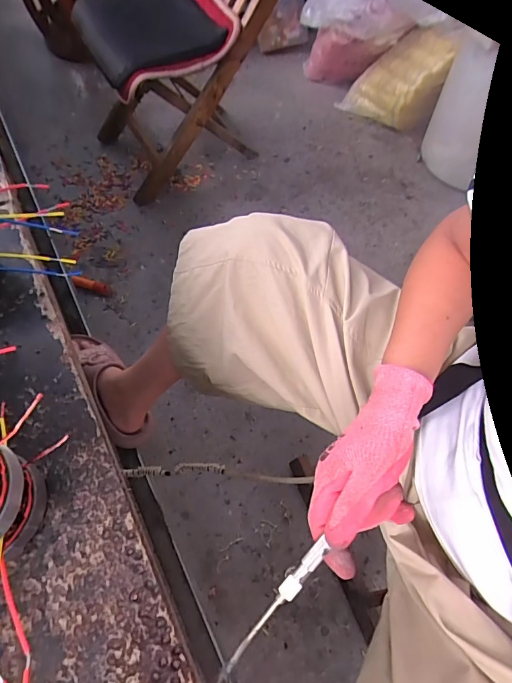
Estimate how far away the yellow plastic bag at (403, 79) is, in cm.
140.3
